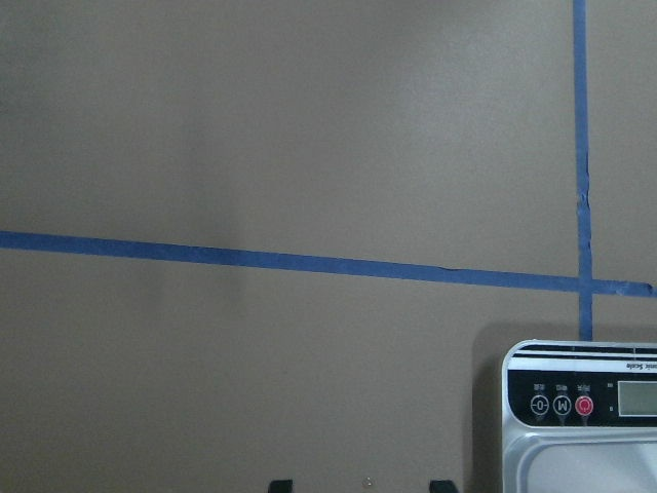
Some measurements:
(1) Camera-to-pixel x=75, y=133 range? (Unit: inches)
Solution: The estimated depth of pixel x=75, y=133 from the camera is 12 inches.
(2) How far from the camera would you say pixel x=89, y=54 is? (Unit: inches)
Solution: The distance between the lens and pixel x=89, y=54 is 12 inches.
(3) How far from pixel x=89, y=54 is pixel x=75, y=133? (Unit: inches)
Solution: Taking depth into account, pixel x=75, y=133 and pixel x=89, y=54 are 2 inches apart.
